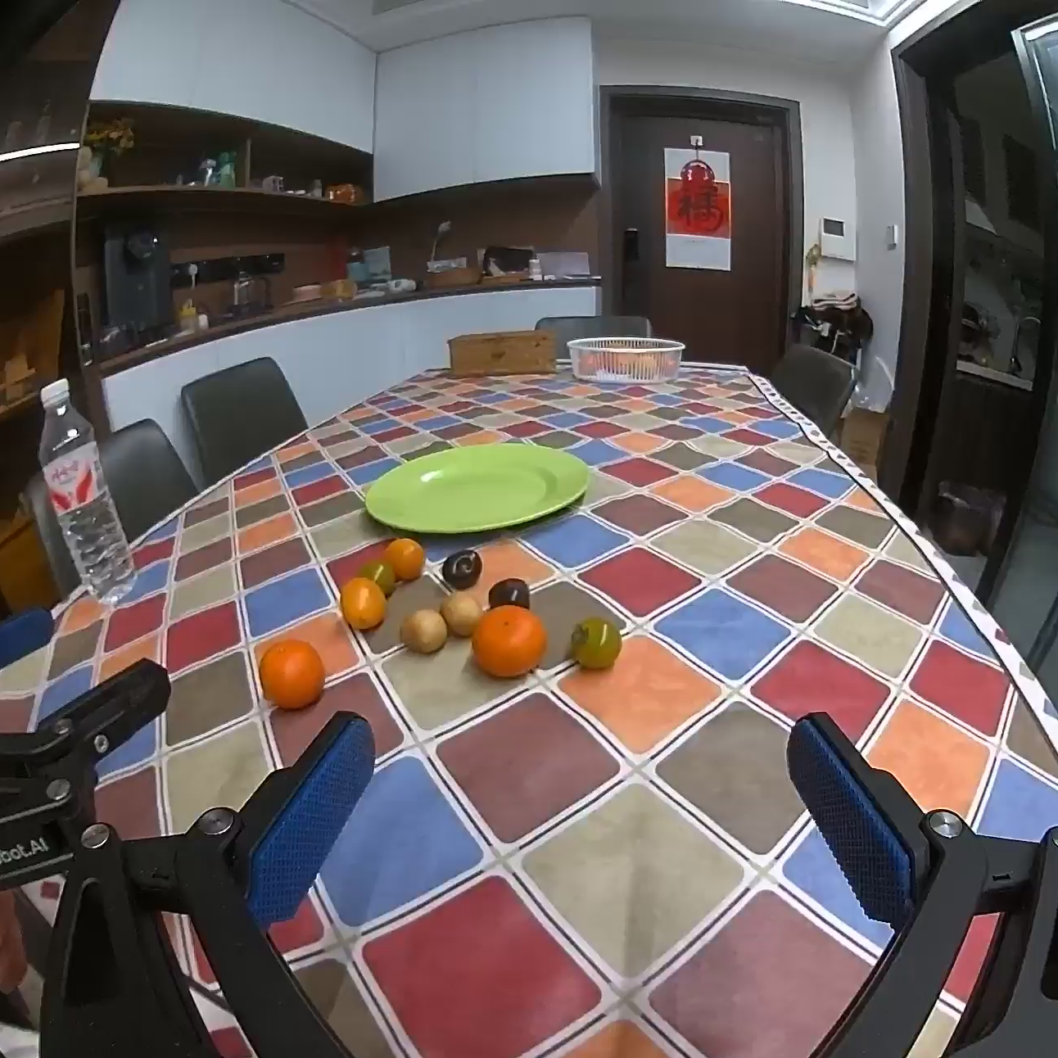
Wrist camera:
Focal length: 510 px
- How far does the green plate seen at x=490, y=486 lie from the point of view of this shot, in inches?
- 20.0 in
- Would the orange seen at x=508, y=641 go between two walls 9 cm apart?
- Yes
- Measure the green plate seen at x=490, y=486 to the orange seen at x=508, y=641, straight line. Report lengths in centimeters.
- 27.9 cm
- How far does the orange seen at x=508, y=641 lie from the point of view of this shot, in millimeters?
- 262 mm
